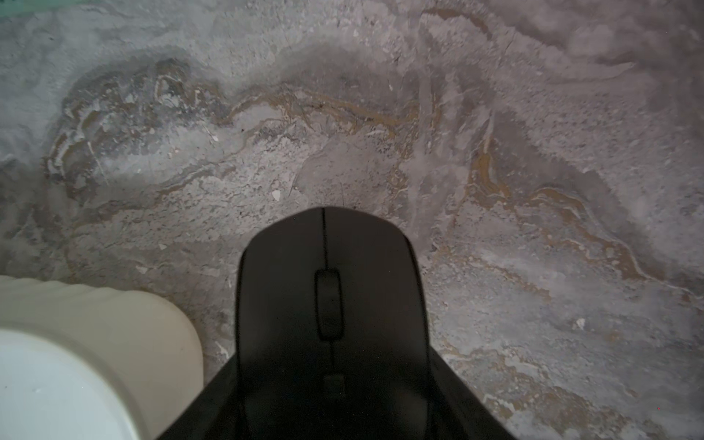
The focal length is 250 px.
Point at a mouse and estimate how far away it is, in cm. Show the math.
Position in the image: (333, 347)
Edges: (235, 323), (427, 323)
Size in pixels = 427 - 235 = 192 px
True size: about 5.2 cm
Depth = focal length * true size / size in pixels = 250 * 5.2 / 192 = 6.8 cm
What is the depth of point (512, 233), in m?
0.147
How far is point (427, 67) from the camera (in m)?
0.138
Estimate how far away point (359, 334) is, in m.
0.064
